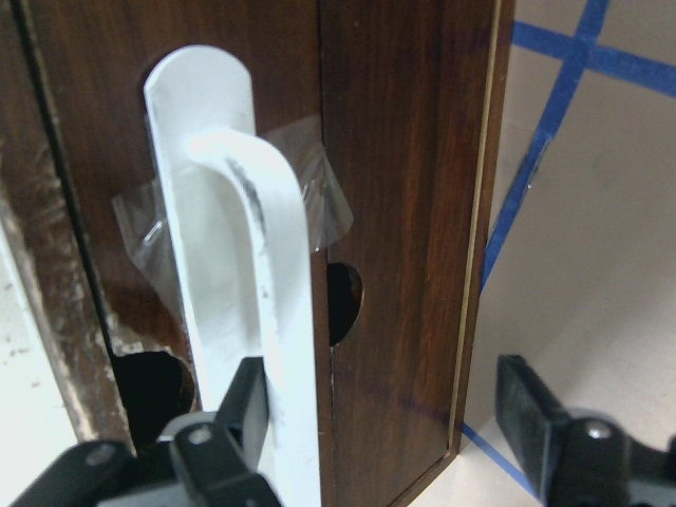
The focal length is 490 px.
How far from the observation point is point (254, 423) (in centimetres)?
12.4

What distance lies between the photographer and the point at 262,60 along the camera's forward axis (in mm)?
138

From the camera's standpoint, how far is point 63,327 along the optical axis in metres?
0.123

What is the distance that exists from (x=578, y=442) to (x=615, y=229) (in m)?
0.145

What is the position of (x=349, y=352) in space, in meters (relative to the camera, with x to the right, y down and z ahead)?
(0.001, 0.043, 0.213)

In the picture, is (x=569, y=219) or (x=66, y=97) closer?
(x=66, y=97)

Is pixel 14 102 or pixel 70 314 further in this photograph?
pixel 70 314

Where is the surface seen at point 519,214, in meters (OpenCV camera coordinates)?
(0.087, -0.019, 0.247)

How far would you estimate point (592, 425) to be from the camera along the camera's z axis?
10.3cm

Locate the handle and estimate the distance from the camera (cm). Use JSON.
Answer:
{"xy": [227, 212], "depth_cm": 13.9}

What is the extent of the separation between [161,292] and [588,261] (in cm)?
18.9

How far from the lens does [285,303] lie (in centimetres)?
12.5

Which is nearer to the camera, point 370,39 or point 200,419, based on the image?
point 200,419

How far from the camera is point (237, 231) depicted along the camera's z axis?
0.143m

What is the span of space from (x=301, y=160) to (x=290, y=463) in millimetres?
94

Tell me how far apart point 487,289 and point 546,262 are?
41mm

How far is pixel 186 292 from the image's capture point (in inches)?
5.49

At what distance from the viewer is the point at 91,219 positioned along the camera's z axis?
119 millimetres
